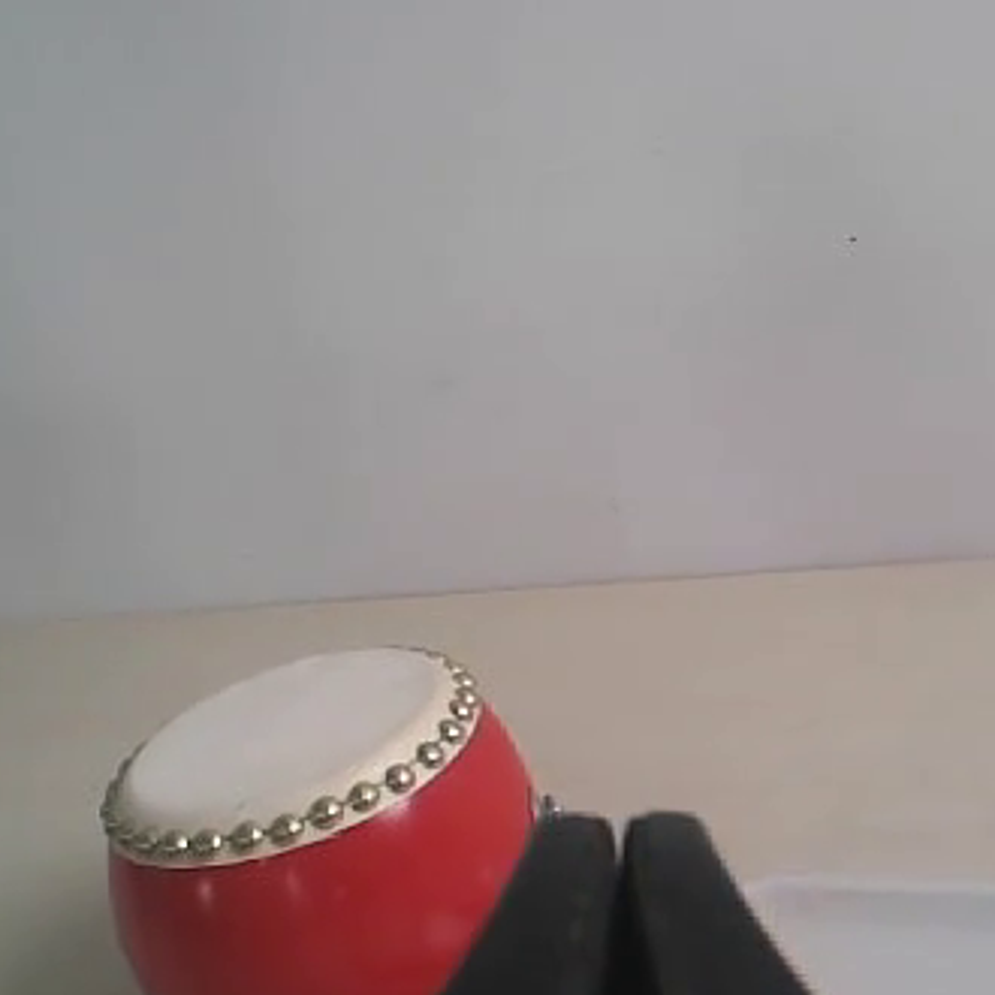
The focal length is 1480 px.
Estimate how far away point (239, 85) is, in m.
0.722
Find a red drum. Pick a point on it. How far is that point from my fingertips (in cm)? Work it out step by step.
Where the fingertips would meet: pixel (629, 920), depth ≈ 12.0 cm
Red drum: pixel (318, 833), depth ≈ 39.4 cm
Forward = object depth − fingertip depth = 39.4 − 12.0 = 27.4 cm
Right of the fingertips ≈ -7.9 cm
Down from the fingertips ≈ 5.4 cm
Distance = √(forward² + right² + down²) = √(27.4² + (-7.9)² + 5.4²) = 29.0 cm
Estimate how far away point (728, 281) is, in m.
0.680
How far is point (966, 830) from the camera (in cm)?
50.4
